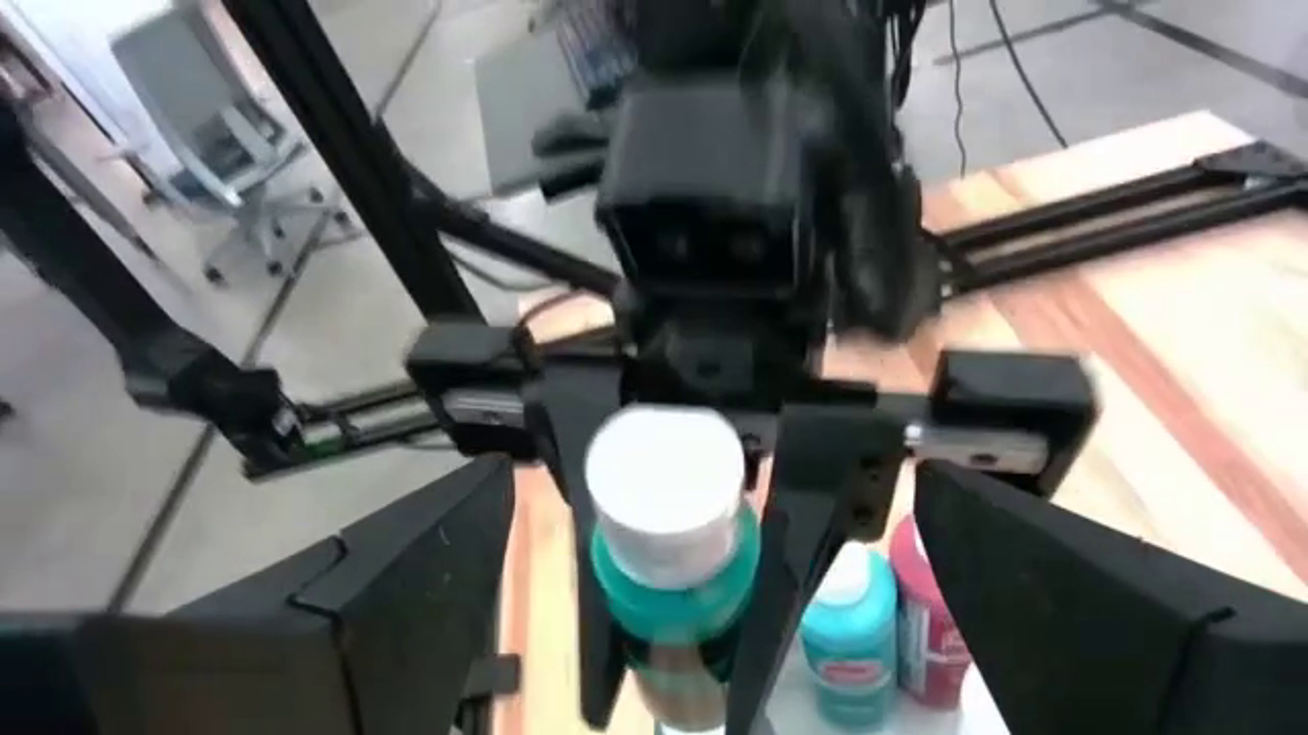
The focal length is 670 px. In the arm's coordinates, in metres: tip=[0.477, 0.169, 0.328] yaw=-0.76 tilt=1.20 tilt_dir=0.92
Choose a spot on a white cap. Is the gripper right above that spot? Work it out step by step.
White cap: pixel (665, 486)
Going straight down, the gripper lands at: (718, 485)
Error right in the picture: about -0.008 m
Error up in the picture: about 0.000 m
Picture right, in the arm's axes = (cos(yaw), sin(yaw)) = (cos(-0.76), sin(-0.76)) = (0.725, -0.689)
Picture up, in the arm's axes = (-sin(yaw), cos(yaw)) = (0.689, 0.725)
Move = error right * picture right + error up * picture up = -0.008 * (0.725, -0.689) + 0.000 * (0.689, 0.725) = (-0.006, 0.006) m
Goal = tip + move = (0.477, 0.169) + (-0.006, 0.006) = (0.471, 0.175) m
Length of the move = sqrt((-0.006)^2 + 0.006^2) = 0.008 m
Lined up (within 0.02 m)? 0.008 < 0.02, so yes
